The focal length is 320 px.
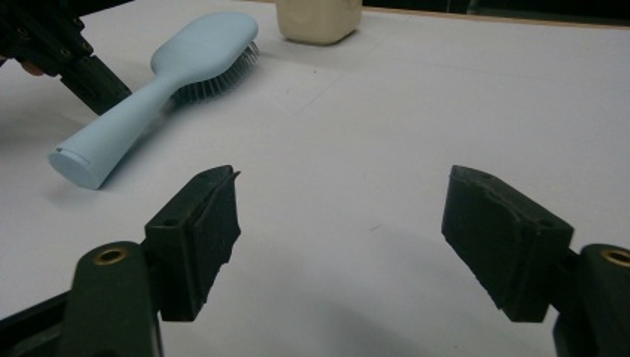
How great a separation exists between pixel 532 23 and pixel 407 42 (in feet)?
0.50

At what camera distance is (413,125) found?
22.6 cm

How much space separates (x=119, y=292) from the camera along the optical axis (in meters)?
0.06

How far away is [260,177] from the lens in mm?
194

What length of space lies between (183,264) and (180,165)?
153mm

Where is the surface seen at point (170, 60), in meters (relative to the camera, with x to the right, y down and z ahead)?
(-0.113, -0.093, 0.253)

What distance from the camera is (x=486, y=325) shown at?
0.400ft

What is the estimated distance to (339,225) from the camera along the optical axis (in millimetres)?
163

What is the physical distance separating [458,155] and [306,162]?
0.09 metres

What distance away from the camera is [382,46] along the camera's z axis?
34.3 centimetres

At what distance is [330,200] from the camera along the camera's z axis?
0.18 meters

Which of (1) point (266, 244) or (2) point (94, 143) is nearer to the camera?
(1) point (266, 244)

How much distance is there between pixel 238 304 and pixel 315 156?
10.3cm

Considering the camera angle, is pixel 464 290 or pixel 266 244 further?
pixel 266 244

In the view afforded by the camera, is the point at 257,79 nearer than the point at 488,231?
No

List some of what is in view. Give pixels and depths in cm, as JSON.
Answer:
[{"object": "cup", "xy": [320, 20], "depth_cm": 33.1}, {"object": "hairbrush", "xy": [184, 61], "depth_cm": 24.8}]

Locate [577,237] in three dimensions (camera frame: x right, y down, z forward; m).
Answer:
(0.122, 0.027, 0.149)

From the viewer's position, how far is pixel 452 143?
0.21 metres
